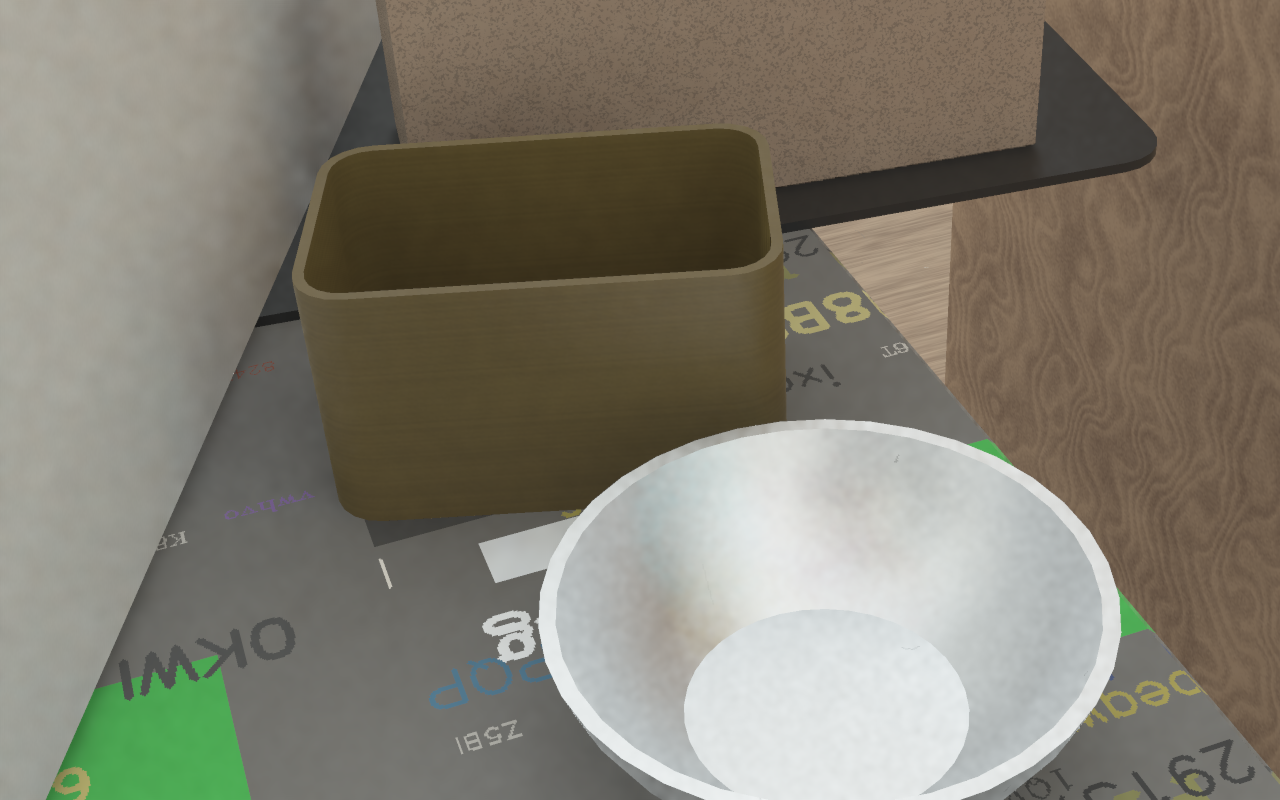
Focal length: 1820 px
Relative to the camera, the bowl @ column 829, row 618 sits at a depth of 35.3 centimetres.
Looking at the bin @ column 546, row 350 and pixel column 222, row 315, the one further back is pixel column 222, row 315.
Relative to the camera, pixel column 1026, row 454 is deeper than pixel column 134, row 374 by 79.6 centimetres.
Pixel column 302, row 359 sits 44.2 centimetres from the camera.
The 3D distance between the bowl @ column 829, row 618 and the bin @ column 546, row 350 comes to 7.7 centimetres.
